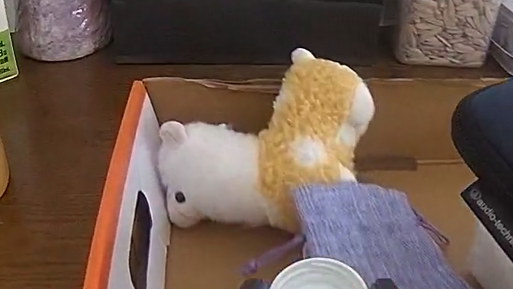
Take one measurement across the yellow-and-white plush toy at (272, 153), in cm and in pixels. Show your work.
Actual size ≈ 13.8 cm
Opposite edges: (168, 212), (372, 98)
Size in pixels = √((372 − 168)² + (212 − 98)²) = 234 px
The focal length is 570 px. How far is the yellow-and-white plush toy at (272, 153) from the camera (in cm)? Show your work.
Distance from the camera = focal length × actual size / size in pixels = 570 × 13.8 / 234 = 33.6 cm
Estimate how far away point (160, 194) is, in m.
0.336
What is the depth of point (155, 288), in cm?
28.2
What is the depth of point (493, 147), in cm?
17.6
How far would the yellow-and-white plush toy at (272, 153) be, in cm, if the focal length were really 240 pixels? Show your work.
Distance from the camera = focal length × actual size / size in pixels = 240 × 13.8 / 234 = 14.2 cm
